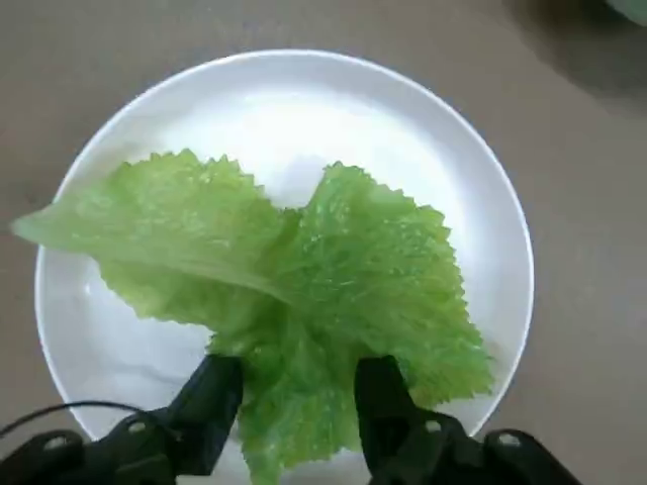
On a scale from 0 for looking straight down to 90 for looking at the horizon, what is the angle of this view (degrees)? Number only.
12
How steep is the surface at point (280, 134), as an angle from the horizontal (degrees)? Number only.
9
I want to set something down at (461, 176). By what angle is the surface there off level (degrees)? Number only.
30
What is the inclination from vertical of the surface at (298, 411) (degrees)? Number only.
85
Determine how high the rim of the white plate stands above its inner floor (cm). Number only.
1.5
